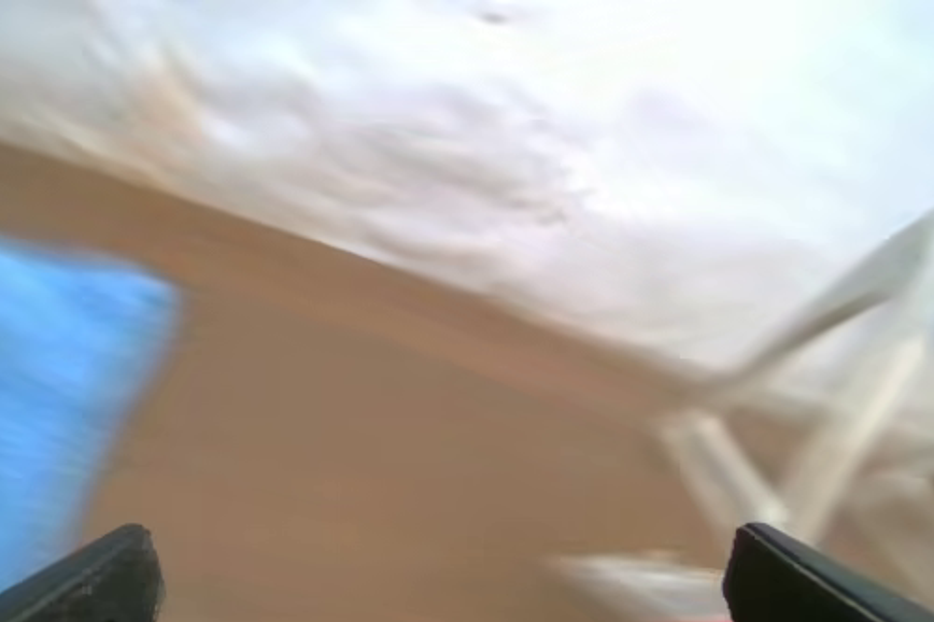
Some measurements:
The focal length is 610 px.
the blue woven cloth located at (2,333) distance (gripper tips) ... 13.1 inches
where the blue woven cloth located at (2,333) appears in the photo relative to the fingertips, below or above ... above
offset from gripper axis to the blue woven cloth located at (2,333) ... left: 9.8 inches; down: 2.8 inches
